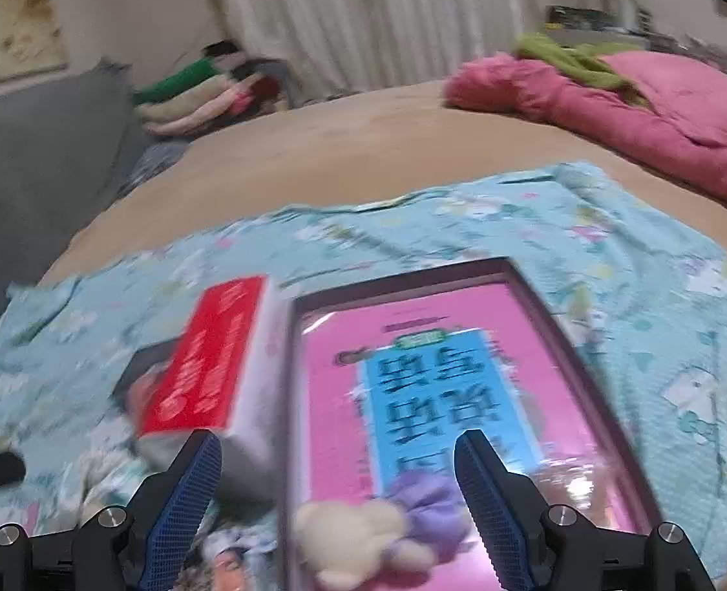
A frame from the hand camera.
line length the purple dress at 431,513 to the pink-and-blue tray at 453,302: 22.4 cm
dist point 604,401 to point 137,261: 74.1 cm
which nearer point 397,419 vs the pink-and-blue tray at 453,302: point 397,419
the purple dress at 431,513 distance to camera: 20.4 cm
d(point 293,161, point 463,2): 245.0 cm
straight-line distance point 397,419 to point 115,93: 190.1 cm
closer one (point 115,93, point 237,17): point 115,93
